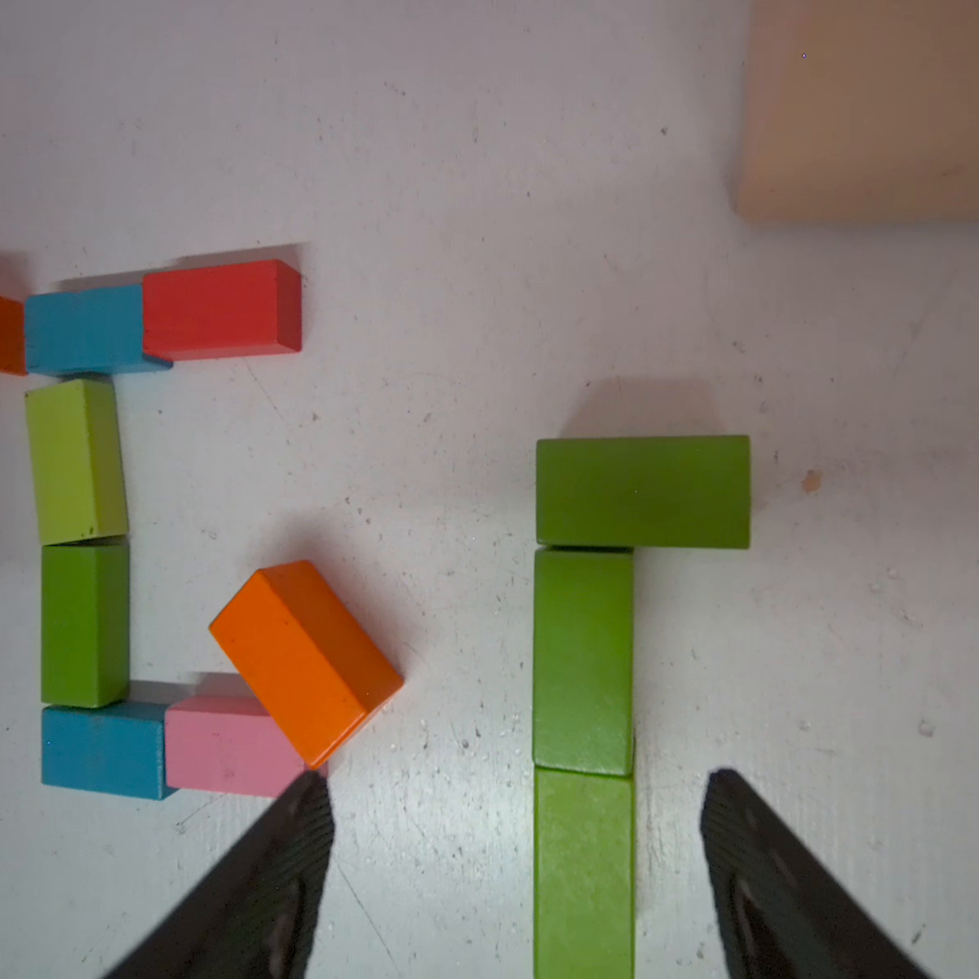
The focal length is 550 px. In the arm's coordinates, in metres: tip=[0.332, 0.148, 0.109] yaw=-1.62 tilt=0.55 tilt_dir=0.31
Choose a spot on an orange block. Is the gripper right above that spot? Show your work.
Orange block: at (318, 675)
Spot straight below the gripper: (577, 683)
Offset right in the picture ≈ -0.085 m
Offset up in the picture ≈ -0.003 m
Picture right, in the arm's axes = (cos(yaw), sin(yaw)) = (cos(-1.62), sin(-1.62)) = (-0.049, -0.999)
Picture up, in the arm's axes = (-sin(yaw), cos(yaw)) = (0.999, -0.049)
Move = offset right · picture right + offset up · picture up = -0.085 · (-0.049, -0.999) + (-0.003) · (0.999, -0.049) = (0.001, 0.085) m
New position = tip + move = (0.332, 0.148) + (0.001, 0.085) = (0.333, 0.233) m
Distance to move = √(0.001² + 0.085²) = 0.085 m
Lined up (within 0.02 m)? 0.085 ≥ 0.02, so no
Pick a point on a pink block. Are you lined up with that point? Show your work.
Pink block: at (226, 746)
Spot straight below the gripper: (577, 683)
Offset right in the picture ≈ -0.133 m
Offset up in the picture ≈ -0.034 m
Picture right, in the arm's axes = (cos(yaw), sin(yaw)) = (cos(-1.62), sin(-1.62)) = (-0.049, -0.999)
Picture up, in the arm's axes = (-sin(yaw), cos(yaw)) = (0.999, -0.049)
Move = offset right · picture right + offset up · picture up = -0.133 · (-0.049, -0.999) + (-0.034) · (0.999, -0.049) = (-0.027, 0.135) m
New position = tip + move = (0.332, 0.148) + (-0.027, 0.135) = (0.305, 0.283) m
Distance to move = √((-0.027)² + 0.135²) = 0.138 m
Lined up (within 0.02 m)? 0.138 ≥ 0.02, so no
